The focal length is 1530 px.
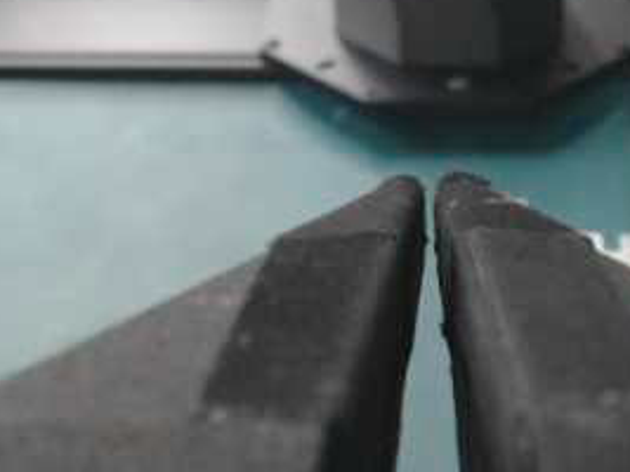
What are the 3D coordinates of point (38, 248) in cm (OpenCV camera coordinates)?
(-10.6, 0.5, 60.7)

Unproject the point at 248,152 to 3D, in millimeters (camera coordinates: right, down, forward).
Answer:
(-28, -36, 671)

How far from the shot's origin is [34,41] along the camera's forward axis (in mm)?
748

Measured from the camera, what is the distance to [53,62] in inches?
28.34

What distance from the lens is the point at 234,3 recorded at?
2.626 ft

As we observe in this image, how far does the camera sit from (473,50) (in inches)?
25.51

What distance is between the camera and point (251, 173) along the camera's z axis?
2.153 feet

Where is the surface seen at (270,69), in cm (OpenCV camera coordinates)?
(-2.1, -7.7, 71.6)

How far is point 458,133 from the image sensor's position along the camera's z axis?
0.650 metres

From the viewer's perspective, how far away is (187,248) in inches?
24.00

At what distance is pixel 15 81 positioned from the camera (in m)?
0.714

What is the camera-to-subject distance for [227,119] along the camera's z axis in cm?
69.3
